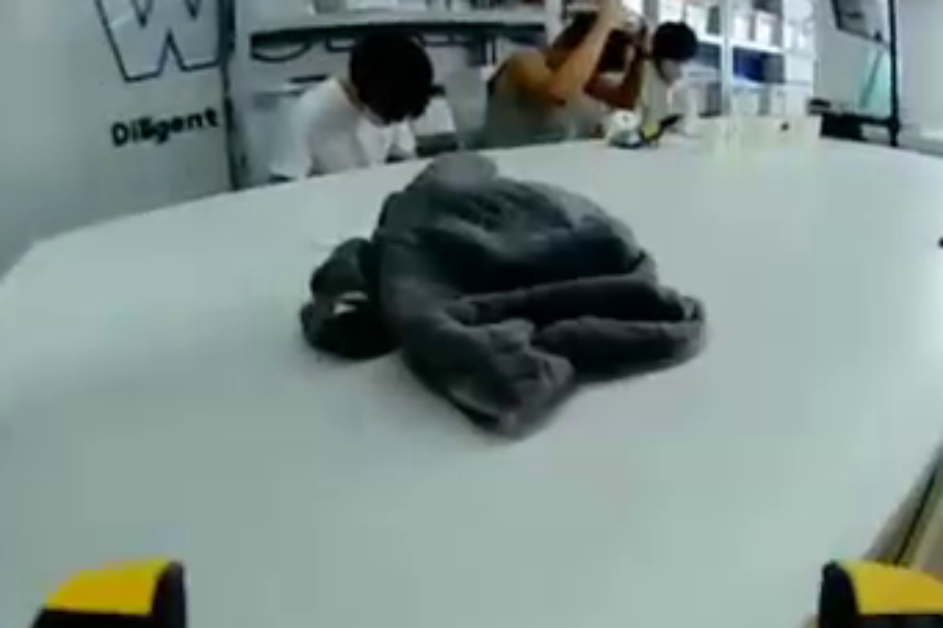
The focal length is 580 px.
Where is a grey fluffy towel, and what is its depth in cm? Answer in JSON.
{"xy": [510, 291], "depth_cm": 34.5}
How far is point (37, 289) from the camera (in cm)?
56.3
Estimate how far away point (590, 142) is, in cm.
154.8
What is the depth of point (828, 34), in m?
4.928
